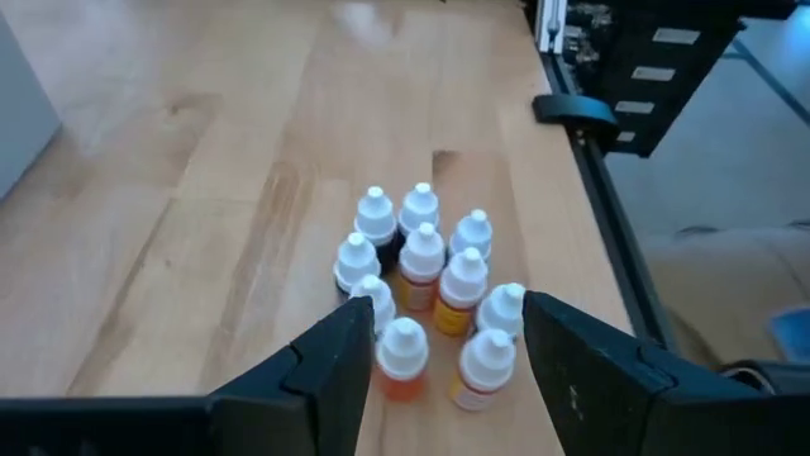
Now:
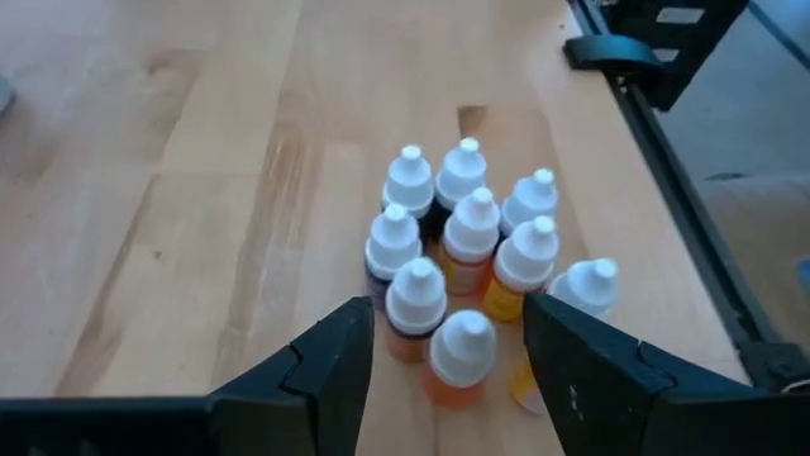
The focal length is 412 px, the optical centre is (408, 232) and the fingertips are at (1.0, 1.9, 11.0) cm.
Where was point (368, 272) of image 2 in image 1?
[338, 286]
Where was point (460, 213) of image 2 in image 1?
[410, 242]
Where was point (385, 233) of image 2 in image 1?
[348, 255]
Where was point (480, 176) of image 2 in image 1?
[433, 213]
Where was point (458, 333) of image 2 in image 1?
[394, 334]
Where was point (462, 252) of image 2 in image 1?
[412, 274]
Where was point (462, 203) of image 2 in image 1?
[412, 234]
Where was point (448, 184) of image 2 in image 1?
[408, 218]
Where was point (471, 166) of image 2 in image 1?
[424, 205]
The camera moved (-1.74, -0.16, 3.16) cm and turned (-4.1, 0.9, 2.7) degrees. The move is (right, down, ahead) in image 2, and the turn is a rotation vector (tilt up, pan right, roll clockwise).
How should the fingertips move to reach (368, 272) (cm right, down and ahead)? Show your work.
In image 1: (338, 286)
Lens distortion: small
Corrected for the turn = (338, 286) rotated by (4.1, -0.9, -2.7) degrees = (334, 260)
Disparity in x = 334 − 368 = -34 px
Pixels from centre = 334 − 408 = -74 px
Depth = (focal length × move right − pixels from centre × move ahead) ÷ disparity = (412 × (-1.74) − (-74) × 3.16) ÷ (-34) = (-716.88 − (-233.84)) ÷ (-34) = -483.04 ÷ (-34) = 14.2 cm
Right of the camera = (x − centre x) × depth ÷ focal length = (368 − 408) × 14.2 ÷ 412 = -1.4 cm
Down from the camera = (y − centre y) × depth ÷ focal length = (272 − 232) × 14.2 ÷ 412 = 1.4 cm
From the fingertips = (right, down, depth) − fingertips = (-1.4, 1.4, 14.2) − (1.0, 1.9, 11.0) = (-2.4, -0.5, 3.2) cm
Would the fingertips close on that exact spot? no
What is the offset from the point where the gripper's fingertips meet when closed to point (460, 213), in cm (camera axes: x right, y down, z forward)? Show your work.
In image 1: (410, 242)
Lens distortion: small
Corrected for the turn = (410, 242) rotated by (4.1, -0.9, -2.7) degrees = (403, 213)
Disparity in x = 403 − 460 = -57 px
Pixels from centre = 403 − 408 = -5 px
Depth = (focal length × move right − pixels from centre × move ahead) ÷ disparity = (412 × (-1.74) − (-5) × 3.16) ÷ (-57) = (-716.88 − (-15.8)) ÷ (-57) = -701.08 ÷ (-57) = 12.3 cm
Right of the camera = (x − centre x) × depth ÷ focal length = (460 − 408) × 12.3 ÷ 412 = 1.6 cm
Down from the camera = (y − centre y) × depth ÷ focal length = (213 − 232) × 12.3 ÷ 412 = -0.6 cm
From the fingertips = (right, down, depth) − fingertips = (1.6, -0.6, 12.3) − (1.0, 1.9, 11.0) = (0.6, -2.5, 1.3) cm
Would the fingertips close on that exact spot? no
